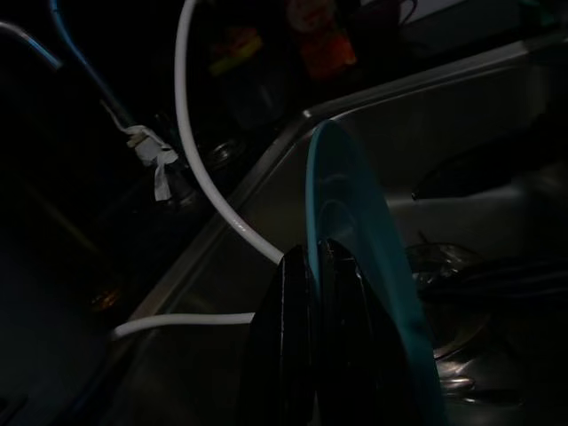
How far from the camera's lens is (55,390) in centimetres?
27.3

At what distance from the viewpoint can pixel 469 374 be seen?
35.5cm

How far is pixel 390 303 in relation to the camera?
222 millimetres

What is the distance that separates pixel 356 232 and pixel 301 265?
0.125 metres

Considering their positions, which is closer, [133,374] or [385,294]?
[385,294]

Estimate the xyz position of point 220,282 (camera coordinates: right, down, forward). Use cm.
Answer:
(-7.5, 8.2, 41.8)

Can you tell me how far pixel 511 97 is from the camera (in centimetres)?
43.4

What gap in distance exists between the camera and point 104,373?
0.312 metres

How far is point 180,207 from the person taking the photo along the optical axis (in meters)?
0.475

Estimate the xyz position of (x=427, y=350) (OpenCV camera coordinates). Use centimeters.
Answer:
(8.7, 8.4, 21.9)

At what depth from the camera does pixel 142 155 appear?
1.423 feet

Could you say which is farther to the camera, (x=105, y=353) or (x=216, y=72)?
(x=216, y=72)

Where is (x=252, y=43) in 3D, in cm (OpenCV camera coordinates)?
(-5.1, -25.9, 55.7)

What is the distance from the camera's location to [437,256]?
0.441 m

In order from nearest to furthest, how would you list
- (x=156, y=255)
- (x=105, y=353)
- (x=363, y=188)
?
1. (x=363, y=188)
2. (x=105, y=353)
3. (x=156, y=255)

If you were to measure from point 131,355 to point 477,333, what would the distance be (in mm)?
340

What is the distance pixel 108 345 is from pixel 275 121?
40.9 cm

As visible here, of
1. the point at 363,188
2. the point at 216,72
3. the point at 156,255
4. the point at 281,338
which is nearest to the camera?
the point at 281,338

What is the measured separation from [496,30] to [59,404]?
61.5cm

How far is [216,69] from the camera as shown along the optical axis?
1.823 feet

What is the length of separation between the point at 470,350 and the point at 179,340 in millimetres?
296

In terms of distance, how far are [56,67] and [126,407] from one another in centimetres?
26.3
